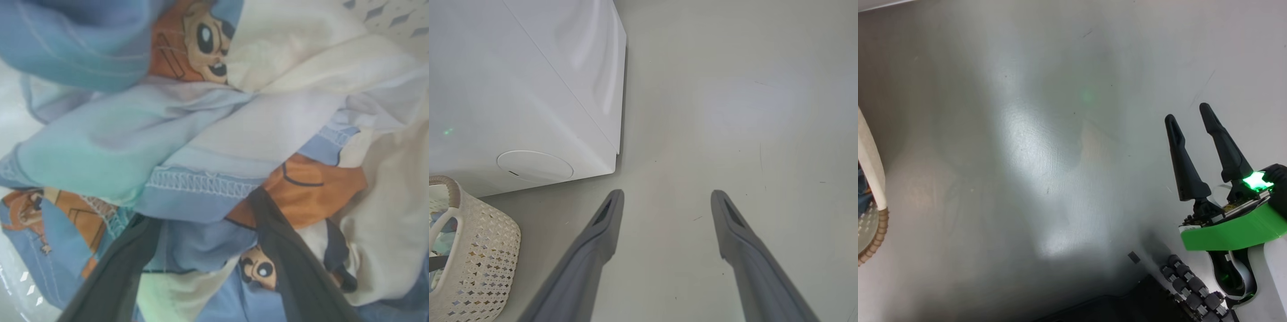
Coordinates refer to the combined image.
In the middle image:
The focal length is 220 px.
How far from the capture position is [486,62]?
189mm

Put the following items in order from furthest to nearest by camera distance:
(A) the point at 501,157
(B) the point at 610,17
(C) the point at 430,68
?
1. (B) the point at 610,17
2. (A) the point at 501,157
3. (C) the point at 430,68

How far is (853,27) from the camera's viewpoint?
0.358 metres

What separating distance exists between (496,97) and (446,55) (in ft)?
0.166

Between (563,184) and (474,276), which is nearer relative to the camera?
(474,276)

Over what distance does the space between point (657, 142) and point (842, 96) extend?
30.3cm

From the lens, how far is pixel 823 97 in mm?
316

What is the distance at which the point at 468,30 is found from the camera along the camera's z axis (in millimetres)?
166

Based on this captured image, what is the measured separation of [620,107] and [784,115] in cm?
29.1

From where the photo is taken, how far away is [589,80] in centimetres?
32.8

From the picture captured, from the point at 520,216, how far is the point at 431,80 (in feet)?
0.925

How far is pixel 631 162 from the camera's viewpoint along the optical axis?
0.391m

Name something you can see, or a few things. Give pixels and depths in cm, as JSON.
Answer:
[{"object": "round white hatch", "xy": [534, 166], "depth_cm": 34.8}, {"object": "white washing machine", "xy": [485, 89], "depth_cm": 21.5}, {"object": "basket", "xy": [490, 250], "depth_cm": 32.5}]

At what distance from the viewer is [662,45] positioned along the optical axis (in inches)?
20.81

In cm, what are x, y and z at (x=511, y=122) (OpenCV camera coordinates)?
(-14.9, -4.4, 25.6)

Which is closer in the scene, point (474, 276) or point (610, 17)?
point (474, 276)

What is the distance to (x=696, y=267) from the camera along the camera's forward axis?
269mm

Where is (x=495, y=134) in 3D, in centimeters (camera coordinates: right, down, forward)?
(-18.1, -3.2, 27.8)
